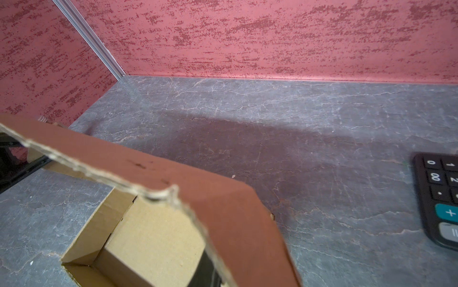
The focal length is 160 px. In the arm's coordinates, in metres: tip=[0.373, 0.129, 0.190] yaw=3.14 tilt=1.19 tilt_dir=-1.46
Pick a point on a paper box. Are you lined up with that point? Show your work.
Paper box: at (137, 255)
Where the gripper would land if lowered vertically: (259, 263)
Error right in the image ≈ -0.192 m
Error up in the image ≈ 0.014 m
Image right, in the arm's axes = (cos(yaw), sin(yaw)) = (cos(3.14), sin(3.14)) = (-1.000, 0.002)
Image up, in the arm's axes = (-sin(yaw), cos(yaw)) = (-0.002, -1.000)
Move = error right × image right + error up × image up = -0.192 × (-1.000, 0.002) + 0.014 × (-0.002, -1.000) = (0.192, -0.014) m
New position = tip + move = (0.373, 0.129) + (0.192, -0.014) = (0.565, 0.115) m
Length of the move = √(0.192² + (-0.014)²) = 0.193 m
Lined up (within 0.02 m)? 0.193 ≥ 0.02, so no
